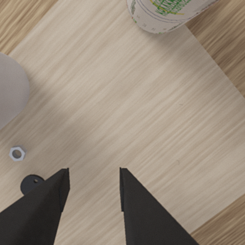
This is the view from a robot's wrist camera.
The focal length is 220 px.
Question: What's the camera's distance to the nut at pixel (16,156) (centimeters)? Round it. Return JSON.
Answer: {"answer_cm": 19}

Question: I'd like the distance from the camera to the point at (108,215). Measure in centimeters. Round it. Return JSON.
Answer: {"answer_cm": 22}

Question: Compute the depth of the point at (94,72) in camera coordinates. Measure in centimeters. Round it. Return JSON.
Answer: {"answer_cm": 18}

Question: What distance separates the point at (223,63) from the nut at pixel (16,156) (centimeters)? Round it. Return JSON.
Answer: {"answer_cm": 20}

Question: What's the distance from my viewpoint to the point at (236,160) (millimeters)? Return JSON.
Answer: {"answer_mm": 209}

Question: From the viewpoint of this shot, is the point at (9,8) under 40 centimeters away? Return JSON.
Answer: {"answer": true}

